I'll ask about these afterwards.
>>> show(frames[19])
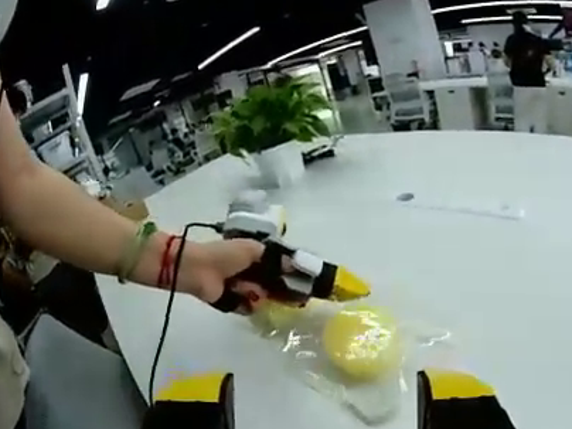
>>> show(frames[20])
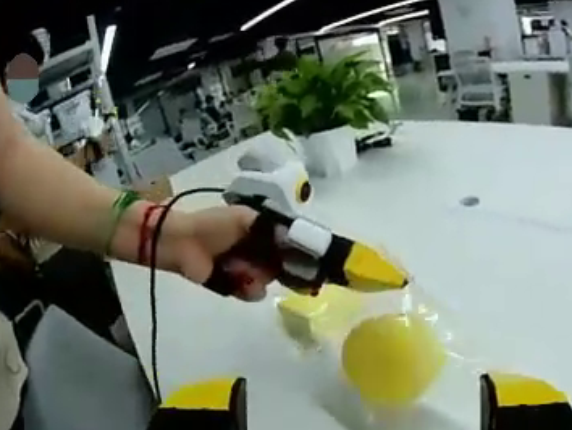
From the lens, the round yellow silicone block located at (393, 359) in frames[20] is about 0.225m away.
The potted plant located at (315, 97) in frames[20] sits 0.821m from the camera.
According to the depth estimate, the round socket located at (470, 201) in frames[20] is 0.566m from the camera.
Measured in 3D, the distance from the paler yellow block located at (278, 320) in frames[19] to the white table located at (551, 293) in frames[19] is 0.365m.
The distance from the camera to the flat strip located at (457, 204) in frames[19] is 0.502m.
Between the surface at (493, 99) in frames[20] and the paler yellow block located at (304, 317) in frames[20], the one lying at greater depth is the surface at (493, 99) in frames[20].
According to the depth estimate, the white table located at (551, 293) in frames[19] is 0.245m from the camera.
